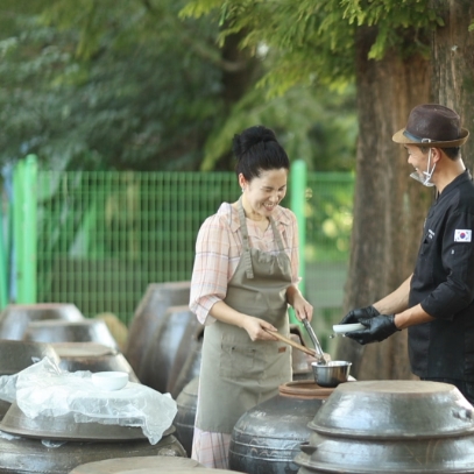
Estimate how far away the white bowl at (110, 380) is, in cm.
1082.0
